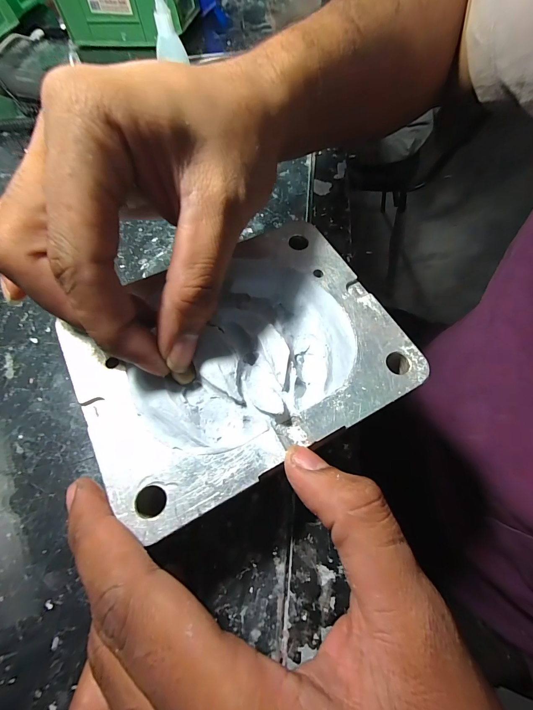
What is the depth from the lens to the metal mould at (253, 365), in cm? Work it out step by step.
Opposite edges: (109, 501), (401, 328)
True size across the line of sight ≈ 15.0 cm
Size in the image = √((401 − 109)² + (501 − 328)²) = 339 px
Focal length ≈ 300 px
Distance from the camera = focal length × true size / size in the image = 300 × 15.0 / 339 = 13.3 cm
